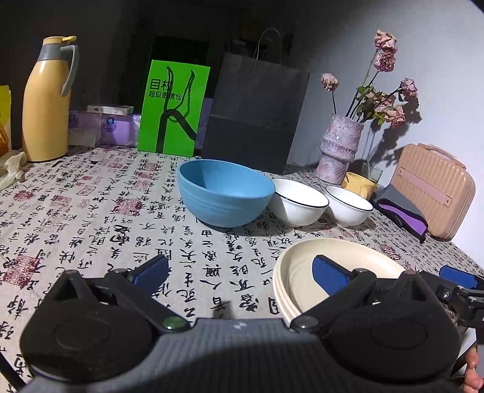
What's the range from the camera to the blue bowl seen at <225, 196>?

27.7 centimeters

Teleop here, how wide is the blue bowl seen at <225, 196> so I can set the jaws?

12.8 centimeters

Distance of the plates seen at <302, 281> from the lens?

24.6 centimeters

